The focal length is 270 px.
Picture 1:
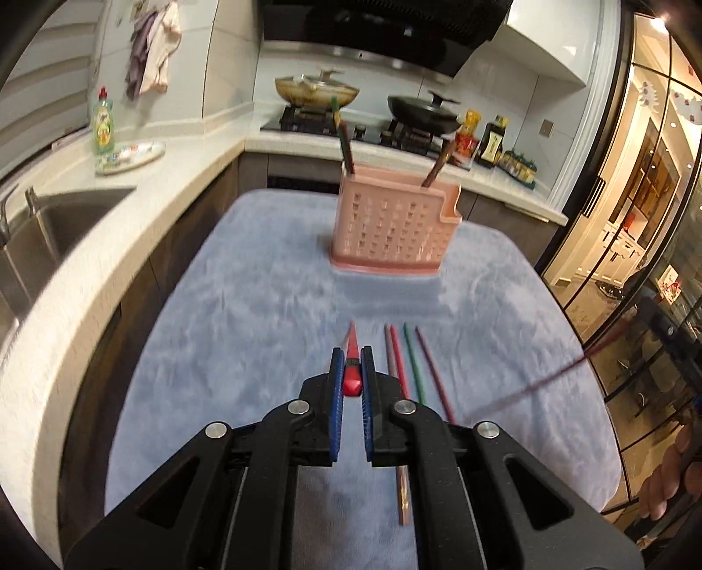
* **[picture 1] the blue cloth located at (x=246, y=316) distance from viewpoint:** 31.0 centimeters
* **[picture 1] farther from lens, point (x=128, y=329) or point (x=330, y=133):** Point (x=330, y=133)
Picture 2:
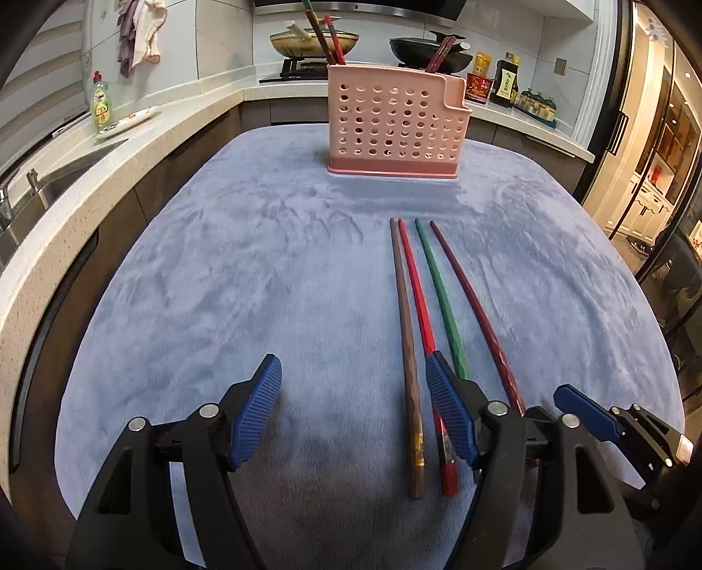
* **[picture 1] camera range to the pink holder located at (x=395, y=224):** 36.6 centimeters
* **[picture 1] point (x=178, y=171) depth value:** 42.8 centimeters
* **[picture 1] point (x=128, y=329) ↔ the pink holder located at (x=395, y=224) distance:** 41.1 centimeters
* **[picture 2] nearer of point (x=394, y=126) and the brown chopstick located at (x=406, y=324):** The brown chopstick located at (x=406, y=324)
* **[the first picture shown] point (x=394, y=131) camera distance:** 101.2 centimeters
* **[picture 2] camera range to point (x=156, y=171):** 32.5 centimeters
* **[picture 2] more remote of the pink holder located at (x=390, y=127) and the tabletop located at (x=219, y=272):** The pink holder
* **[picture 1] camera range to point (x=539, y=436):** 23.9 centimeters
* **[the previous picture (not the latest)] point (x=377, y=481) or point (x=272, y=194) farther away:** Point (x=272, y=194)
